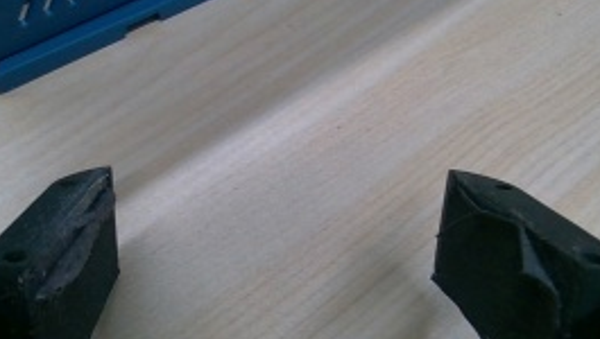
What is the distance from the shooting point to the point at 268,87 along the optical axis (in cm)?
13.3

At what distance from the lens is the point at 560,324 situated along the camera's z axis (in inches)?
2.69

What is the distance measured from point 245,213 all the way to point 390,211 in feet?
0.11

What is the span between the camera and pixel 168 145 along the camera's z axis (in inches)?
4.66

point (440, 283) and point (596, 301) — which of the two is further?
point (440, 283)

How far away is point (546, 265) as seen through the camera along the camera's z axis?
7.2 centimetres

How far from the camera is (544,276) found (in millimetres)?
71

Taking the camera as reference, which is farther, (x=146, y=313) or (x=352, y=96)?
(x=352, y=96)

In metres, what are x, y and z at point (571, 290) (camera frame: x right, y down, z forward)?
(0.034, 0.016, 0.067)

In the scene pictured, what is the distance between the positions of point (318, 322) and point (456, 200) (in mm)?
39

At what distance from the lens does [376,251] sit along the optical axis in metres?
0.11

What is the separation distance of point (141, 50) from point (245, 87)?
0.03 meters

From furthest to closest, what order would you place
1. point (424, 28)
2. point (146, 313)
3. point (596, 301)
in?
point (424, 28), point (146, 313), point (596, 301)

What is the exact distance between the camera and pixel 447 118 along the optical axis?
139mm

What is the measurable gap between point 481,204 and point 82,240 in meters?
0.06

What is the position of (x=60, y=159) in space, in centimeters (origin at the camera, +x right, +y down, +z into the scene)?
(-5.7, -0.2, 11.1)

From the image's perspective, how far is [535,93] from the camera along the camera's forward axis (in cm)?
14.9

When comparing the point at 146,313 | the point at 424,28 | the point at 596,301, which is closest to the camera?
the point at 596,301

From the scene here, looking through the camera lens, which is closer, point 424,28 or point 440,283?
point 440,283

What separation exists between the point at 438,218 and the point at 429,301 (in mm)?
21

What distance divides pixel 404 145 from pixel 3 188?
0.323 feet

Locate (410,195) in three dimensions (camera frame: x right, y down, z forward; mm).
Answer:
(26, 6, 124)

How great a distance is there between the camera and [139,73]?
12.8 cm
